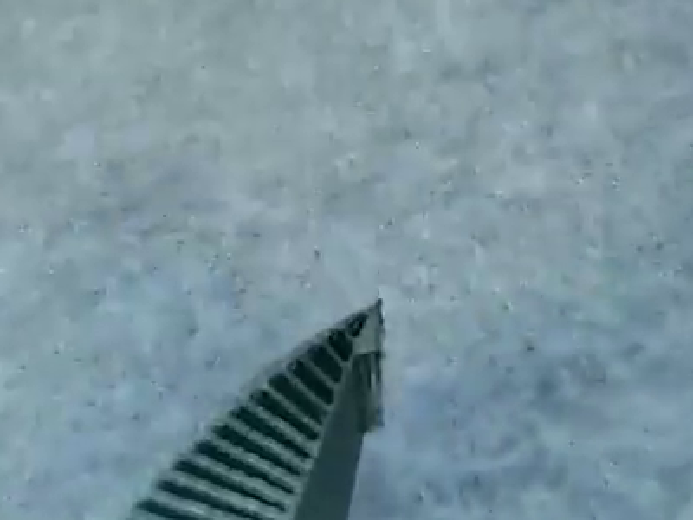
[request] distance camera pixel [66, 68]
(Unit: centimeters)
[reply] 26.1
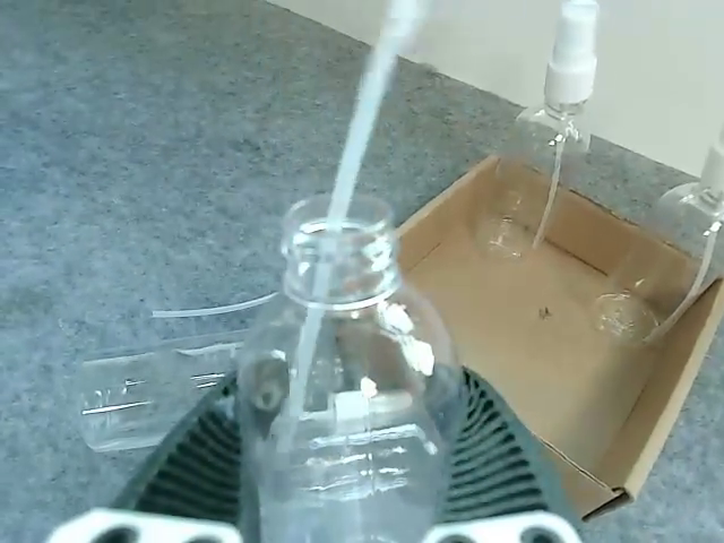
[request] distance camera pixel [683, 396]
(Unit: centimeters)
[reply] 22.4
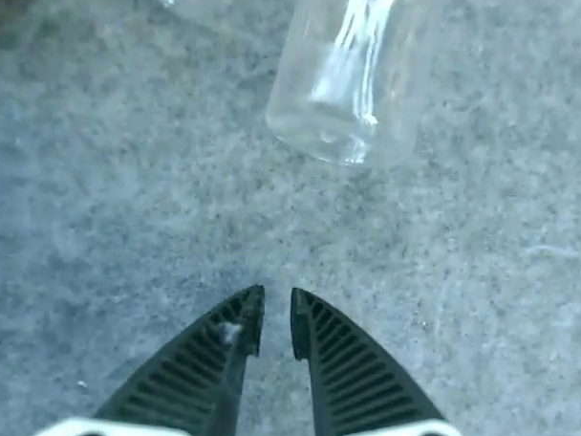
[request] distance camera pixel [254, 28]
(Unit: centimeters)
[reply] 14.4
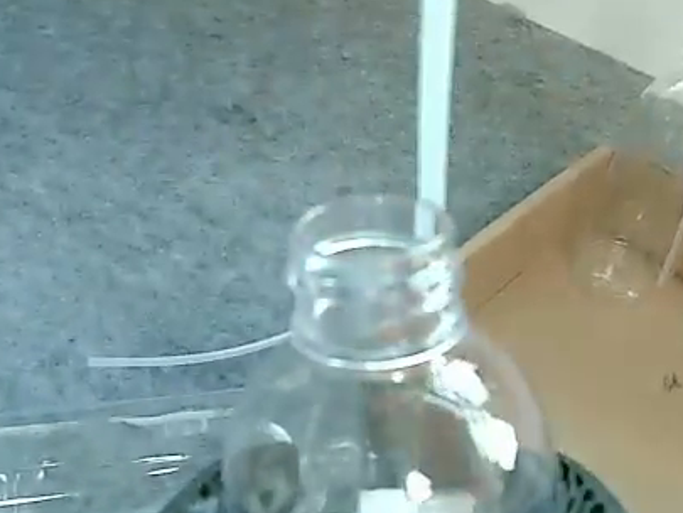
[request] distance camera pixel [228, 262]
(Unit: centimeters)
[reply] 31.6
